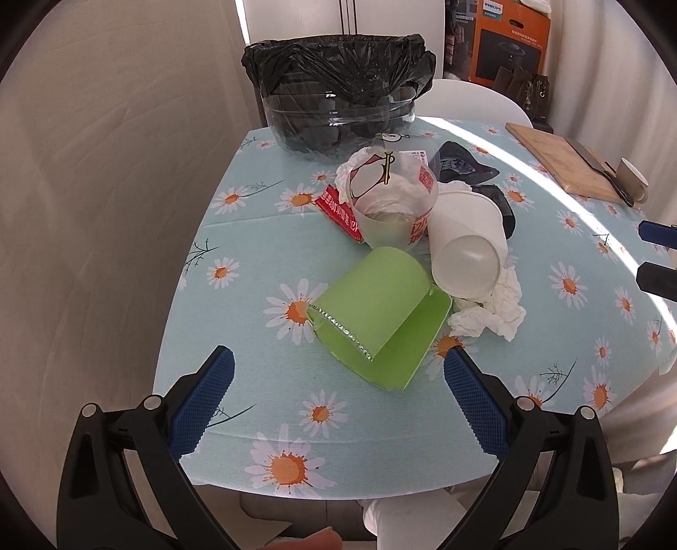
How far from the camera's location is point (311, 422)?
173 mm

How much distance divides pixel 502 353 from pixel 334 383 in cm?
14.7

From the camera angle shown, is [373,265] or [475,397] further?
[373,265]

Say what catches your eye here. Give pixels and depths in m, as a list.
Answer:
- green carton (377, 322): 0.169 m
- red wrapper (337, 210): 0.267 m

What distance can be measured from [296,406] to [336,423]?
1.30 inches

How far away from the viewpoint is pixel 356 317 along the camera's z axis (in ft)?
0.549

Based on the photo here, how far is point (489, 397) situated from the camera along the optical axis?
6.9 cm

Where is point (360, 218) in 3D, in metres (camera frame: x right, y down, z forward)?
(0.018, -0.046, 0.207)

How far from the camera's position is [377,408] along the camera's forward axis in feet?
0.578

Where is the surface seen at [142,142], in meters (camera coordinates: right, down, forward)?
(-0.412, -0.280, 0.381)

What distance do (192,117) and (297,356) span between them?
73.1 centimetres

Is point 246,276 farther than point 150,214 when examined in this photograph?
No

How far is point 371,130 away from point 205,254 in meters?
0.265

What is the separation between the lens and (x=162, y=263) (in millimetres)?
482

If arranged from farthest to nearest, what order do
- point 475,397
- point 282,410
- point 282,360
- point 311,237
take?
point 311,237 > point 282,360 > point 282,410 > point 475,397

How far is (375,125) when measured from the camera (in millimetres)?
303

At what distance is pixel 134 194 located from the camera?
383mm

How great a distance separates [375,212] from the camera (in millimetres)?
256
